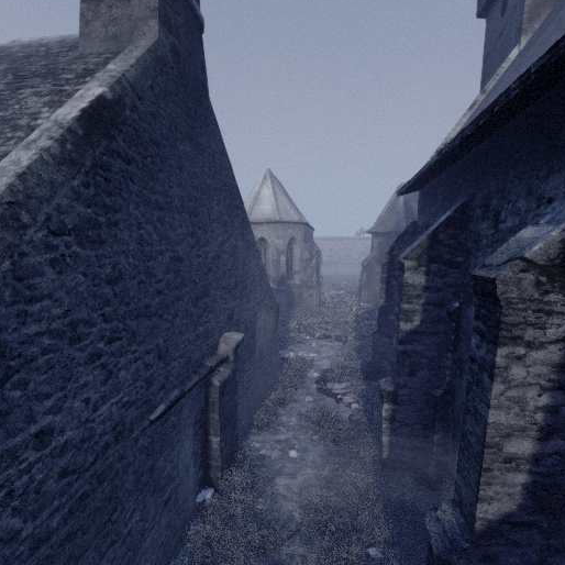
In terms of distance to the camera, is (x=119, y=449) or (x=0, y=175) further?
(x=119, y=449)

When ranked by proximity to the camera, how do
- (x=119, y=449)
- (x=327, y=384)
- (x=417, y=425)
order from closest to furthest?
(x=119, y=449), (x=417, y=425), (x=327, y=384)

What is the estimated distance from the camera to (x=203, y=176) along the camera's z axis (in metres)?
7.19

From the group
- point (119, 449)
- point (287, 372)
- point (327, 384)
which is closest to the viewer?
point (119, 449)

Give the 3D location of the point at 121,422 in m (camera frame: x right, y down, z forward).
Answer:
(-1.93, 1.70, 4.24)

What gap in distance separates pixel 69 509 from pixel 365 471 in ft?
20.2

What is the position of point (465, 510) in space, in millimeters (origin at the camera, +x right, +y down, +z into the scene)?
(1916, 2389, 3468)

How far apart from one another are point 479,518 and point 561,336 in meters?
1.90

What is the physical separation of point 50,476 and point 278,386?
10623 mm

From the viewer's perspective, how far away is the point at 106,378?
12.9 feet

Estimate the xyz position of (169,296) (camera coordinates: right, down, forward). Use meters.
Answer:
(-1.77, 0.24, 5.64)

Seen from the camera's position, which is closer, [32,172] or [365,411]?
[32,172]

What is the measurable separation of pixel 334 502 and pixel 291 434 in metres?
3.03

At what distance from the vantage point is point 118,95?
4.42 metres

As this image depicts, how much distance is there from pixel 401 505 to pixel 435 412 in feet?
6.44

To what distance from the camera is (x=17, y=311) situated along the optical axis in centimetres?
284

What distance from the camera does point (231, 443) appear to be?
25.9ft

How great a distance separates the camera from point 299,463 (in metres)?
8.41

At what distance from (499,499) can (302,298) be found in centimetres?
2688

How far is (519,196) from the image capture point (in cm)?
493

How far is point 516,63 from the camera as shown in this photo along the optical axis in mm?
8685

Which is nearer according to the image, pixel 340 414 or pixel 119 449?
pixel 119 449

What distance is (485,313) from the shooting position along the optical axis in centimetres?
341
